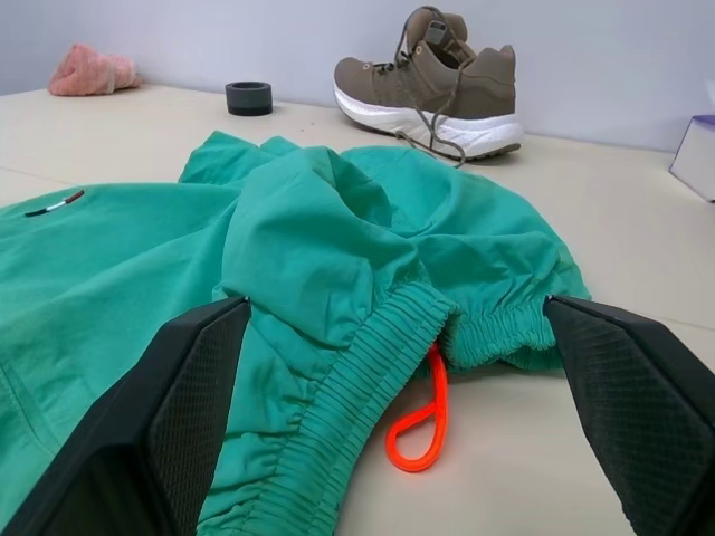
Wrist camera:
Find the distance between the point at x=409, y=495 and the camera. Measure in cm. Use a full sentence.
From the lens, the point at x=409, y=495 is about 15.3 centimeters away.

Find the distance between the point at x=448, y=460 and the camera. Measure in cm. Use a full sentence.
From the lens, the point at x=448, y=460 is about 16.5 centimeters away.

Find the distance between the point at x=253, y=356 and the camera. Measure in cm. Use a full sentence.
From the lens, the point at x=253, y=356 is about 16.2 centimeters away.

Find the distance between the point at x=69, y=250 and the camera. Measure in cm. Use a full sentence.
From the lens, the point at x=69, y=250 is about 26.2 centimeters away.

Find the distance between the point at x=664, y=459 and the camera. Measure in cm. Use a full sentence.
From the lens, the point at x=664, y=459 is about 6.5 centimeters away.

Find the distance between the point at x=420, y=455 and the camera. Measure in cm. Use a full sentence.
From the lens, the point at x=420, y=455 is about 16.8 centimeters away.

